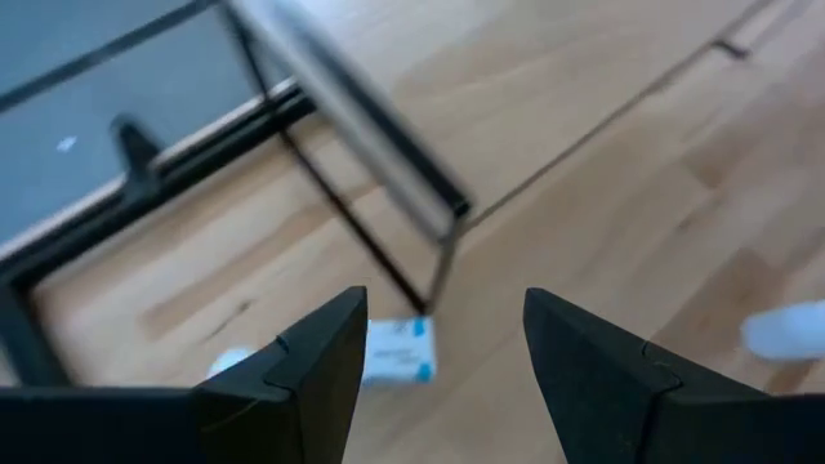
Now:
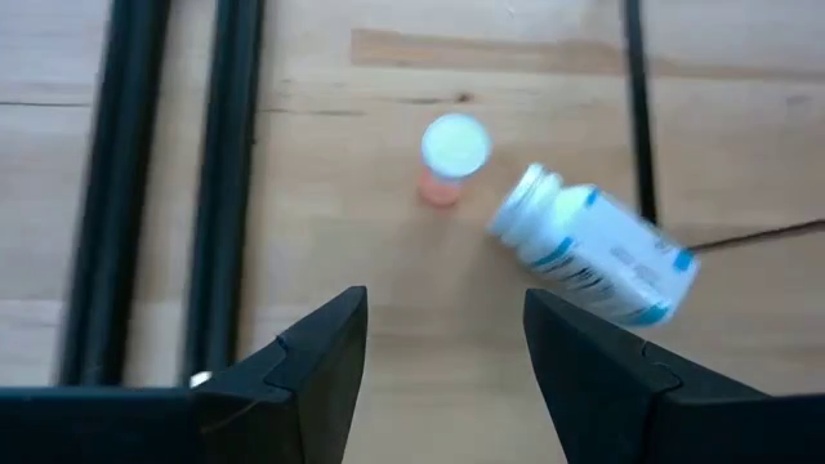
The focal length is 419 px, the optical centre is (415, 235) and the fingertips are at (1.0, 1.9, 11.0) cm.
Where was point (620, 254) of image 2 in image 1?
[380, 355]
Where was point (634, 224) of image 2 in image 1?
[379, 329]
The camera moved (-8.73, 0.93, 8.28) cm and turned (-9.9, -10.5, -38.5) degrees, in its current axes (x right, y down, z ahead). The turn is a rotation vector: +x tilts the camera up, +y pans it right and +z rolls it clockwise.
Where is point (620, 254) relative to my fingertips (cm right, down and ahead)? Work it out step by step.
Match in image 1: (380, 355)
Lens distortion: small
Without the rotation = (380, 355) rotated by (9.9, 10.5, 38.5) degrees = (410, 262)
Parallax in x = 410 − 620 = -210 px
Pixels from centre = 410 − 415 = -5 px
Depth = (focal length × move right − pixels from centre × move ahead) / parallax = (419 × (-8.73) − (-5) × 8.28) / (-210) = (-3657.87 − (-41.4)) / (-210) = -3616.47 / (-210) = 17.2 cm
Right of the camera = (x − centre x) × depth / focal length = (620 − 415) × 17.2 / 419 = 8.4 cm
Down from the camera = (y − centre y) × depth / focal length = (254 − 235) × 17.2 / 419 = 0.8 cm
From the fingertips = (right, down, depth) − fingertips = (8.4, 0.8, 17.2) − (1.0, 1.9, 11.0) = (7.4, -1.1, 6.2) cm
If I closed now, would that point be between the fingertips? no
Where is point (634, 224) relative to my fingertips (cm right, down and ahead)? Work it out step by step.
Match in image 1: (379, 329)
Lens distortion: small
Without the rotation = (379, 329) rotated by (9.9, 10.5, 38.5) degrees = (424, 243)
Parallax in x = 424 − 634 = -210 px
Pixels from centre = 424 − 415 = 9 px
Depth = (focal length × move right − pixels from centre × move ahead) / parallax = (419 × (-8.73) − 9 × 8.28) / (-210) = (-3657.87 − 74.52) / (-210) = -3732.39 / (-210) = 17.8 cm
Right of the camera = (x − centre x) × depth / focal length = (634 − 415) × 17.8 / 419 = 9.3 cm
Down from the camera = (y − centre y) × depth / focal length = (224 − 235) × 17.8 / 419 = -0.5 cm
From the fingertips = (right, down, depth) − fingertips = (9.3, -0.5, 17.8) − (1.0, 1.9, 11.0) = (8.3, -2.4, 6.8) cm
If I closed now, would that point be between the fingertips? no
